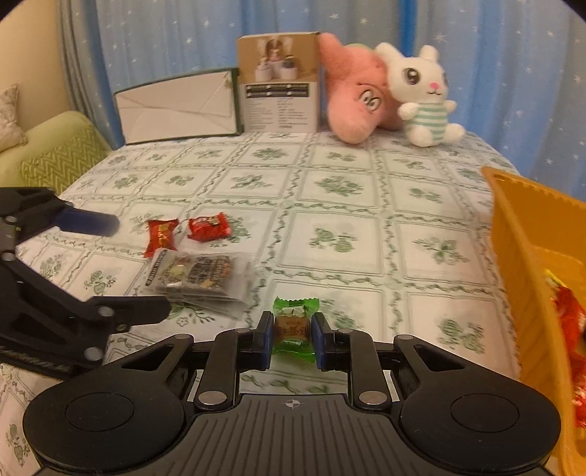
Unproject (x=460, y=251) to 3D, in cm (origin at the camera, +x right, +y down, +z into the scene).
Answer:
(15.3, -0.2, 21.7)

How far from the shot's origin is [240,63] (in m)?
0.374

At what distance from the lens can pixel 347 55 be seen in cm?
36.1

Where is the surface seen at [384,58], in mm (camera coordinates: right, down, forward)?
(151, -317, 345)

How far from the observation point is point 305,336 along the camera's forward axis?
0.425ft

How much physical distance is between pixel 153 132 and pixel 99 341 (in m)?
0.492

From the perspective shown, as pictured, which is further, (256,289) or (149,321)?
(256,289)

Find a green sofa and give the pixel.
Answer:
(55, 147)

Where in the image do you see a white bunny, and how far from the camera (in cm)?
(425, 95), 33.8 cm

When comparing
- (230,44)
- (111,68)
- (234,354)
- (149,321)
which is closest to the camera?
(234,354)

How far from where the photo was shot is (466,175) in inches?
12.77

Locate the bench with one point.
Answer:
(366, 205)

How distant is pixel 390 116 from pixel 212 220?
14.53 inches

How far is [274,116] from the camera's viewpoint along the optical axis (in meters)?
0.432

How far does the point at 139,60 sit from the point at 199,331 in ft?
3.737

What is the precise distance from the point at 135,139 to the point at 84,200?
0.705 feet

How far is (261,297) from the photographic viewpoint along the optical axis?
19.3 cm

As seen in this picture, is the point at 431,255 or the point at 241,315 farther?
the point at 431,255

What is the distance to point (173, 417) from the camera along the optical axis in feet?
0.155

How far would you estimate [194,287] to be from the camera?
0.578ft
